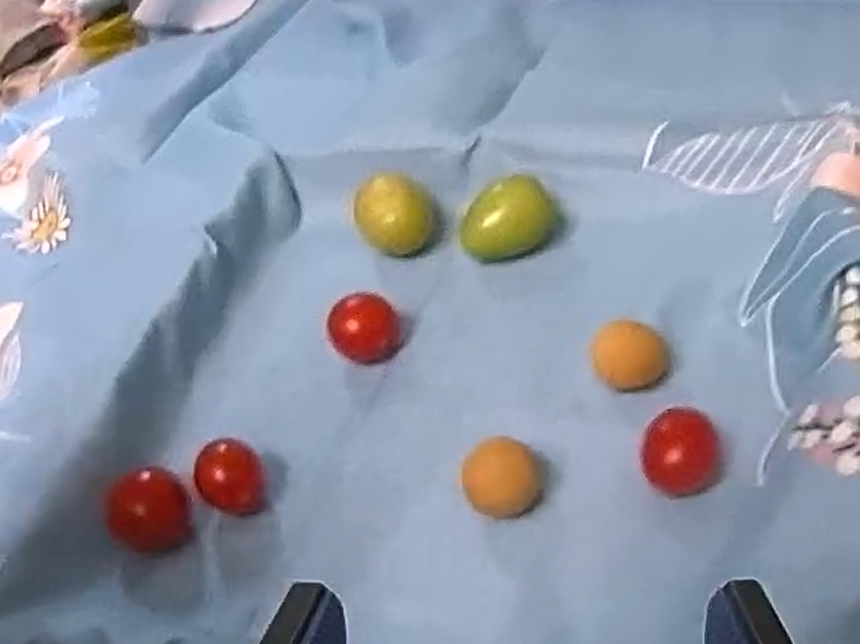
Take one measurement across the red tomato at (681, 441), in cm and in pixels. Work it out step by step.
Actual size ≈ 2.9 cm
Edge pixels: (681, 407), (681, 497)
Size in the image = 497 - 407 = 90 px
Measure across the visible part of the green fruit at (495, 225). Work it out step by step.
Actual size ≈ 4.3 cm
Edge pixels: (462, 243), (550, 198)
Size in the image = √((550 - 462)² + (243 - 198)²) = 99 px
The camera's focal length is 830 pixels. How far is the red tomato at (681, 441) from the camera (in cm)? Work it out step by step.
Depth = focal length · actual size / size in the image = 830 · 2.9 / 90 = 26.7 cm
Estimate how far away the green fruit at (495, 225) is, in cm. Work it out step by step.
Depth = focal length · actual size / size in the image = 830 · 4.3 / 99 = 36.1 cm
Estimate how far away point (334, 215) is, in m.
0.403
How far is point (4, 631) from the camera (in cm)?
22.1
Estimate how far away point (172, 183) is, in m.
0.415
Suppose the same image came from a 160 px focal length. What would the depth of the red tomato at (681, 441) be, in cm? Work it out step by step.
Depth = focal length · actual size / size in the image = 160 · 2.9 / 90 = 5.2 cm
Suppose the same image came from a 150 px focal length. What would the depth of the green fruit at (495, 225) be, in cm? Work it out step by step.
Depth = focal length · actual size / size in the image = 150 · 4.3 / 99 = 6.5 cm
